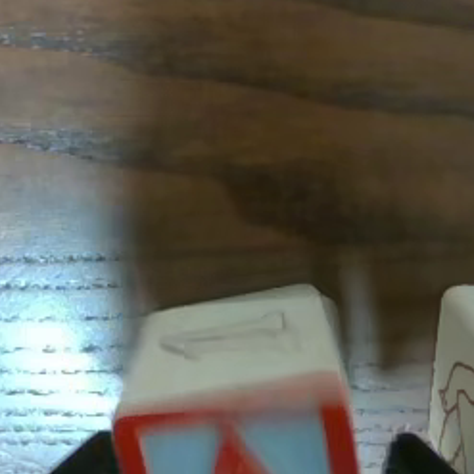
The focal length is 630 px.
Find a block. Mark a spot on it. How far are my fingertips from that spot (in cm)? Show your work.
Where the fingertips would meet: at (244, 465), depth ≈ 9.5 cm
Block: at (235, 413), depth ≈ 7.4 cm
Forward = object depth − fingertip depth = 7.4 − 9.5 = -2.1 cm
Right of the fingertips ≈ -0.1 cm
Down from the fingertips ≈ -1.4 cm
Total distance = √(forward² + right² + down²) = √((-2.1)² + (-0.1)² + (-1.4)²) = 2.5 cm
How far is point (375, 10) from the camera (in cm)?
9.3
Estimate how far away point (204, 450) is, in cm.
7.5
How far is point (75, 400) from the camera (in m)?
0.11
